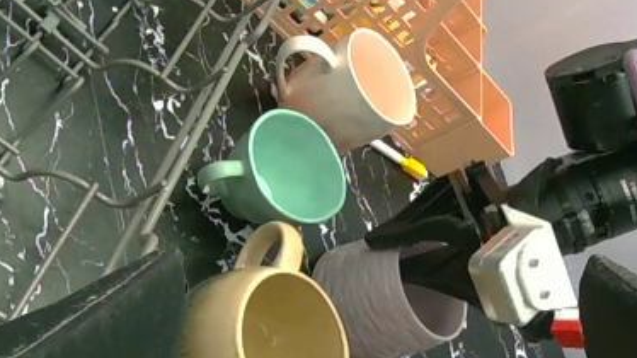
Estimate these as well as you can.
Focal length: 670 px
1. From fingertips to the dish rack at (63, 16), what's the distance (m)? Use a full sentence.
The straight-line distance between the gripper tips and the dish rack at (63, 16) is 0.355 meters.
2. Looking down from my wrist, is the grey-green mug at (283, 174) off to my left?
yes
3. How far must I push the gripper forward so the fingertips line up with the grey-green mug at (283, 174) (m)? Use a full sentence.
In the pointing direction, the distance still to close between the jaws and the grey-green mug at (283, 174) is 0.250 meters.
